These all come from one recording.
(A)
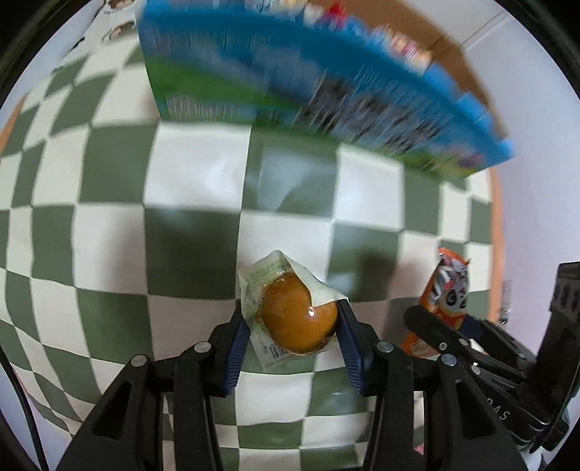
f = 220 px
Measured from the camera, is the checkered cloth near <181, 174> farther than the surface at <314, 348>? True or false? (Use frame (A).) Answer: true
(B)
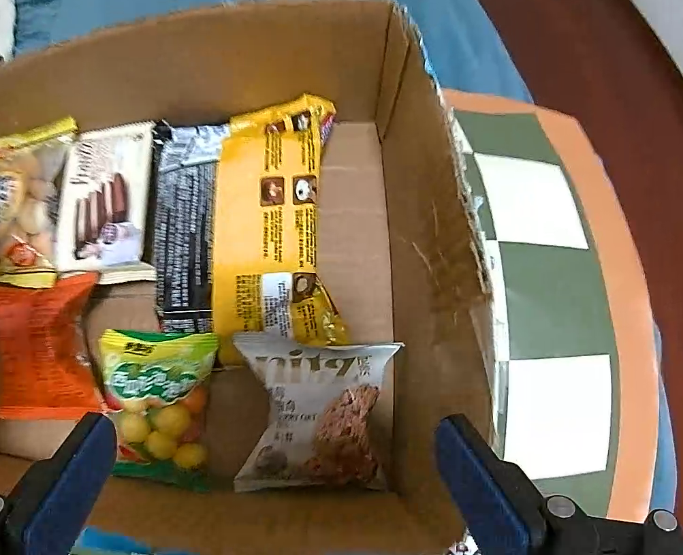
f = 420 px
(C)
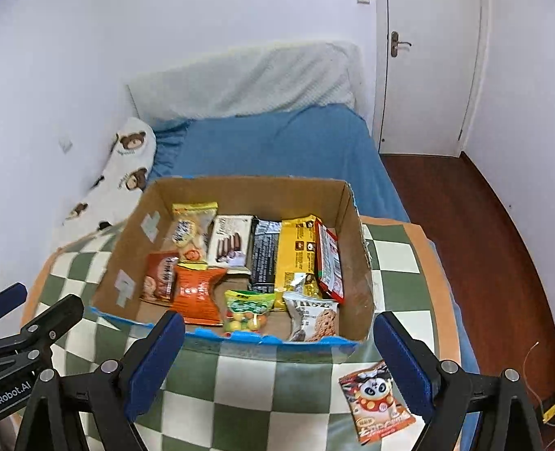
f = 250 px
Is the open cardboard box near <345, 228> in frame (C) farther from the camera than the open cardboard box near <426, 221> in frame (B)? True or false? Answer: true
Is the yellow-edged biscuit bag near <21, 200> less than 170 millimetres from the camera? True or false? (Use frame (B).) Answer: false
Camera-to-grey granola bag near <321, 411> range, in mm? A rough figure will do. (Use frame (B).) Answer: 188
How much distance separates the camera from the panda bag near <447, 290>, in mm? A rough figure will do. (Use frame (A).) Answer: 152
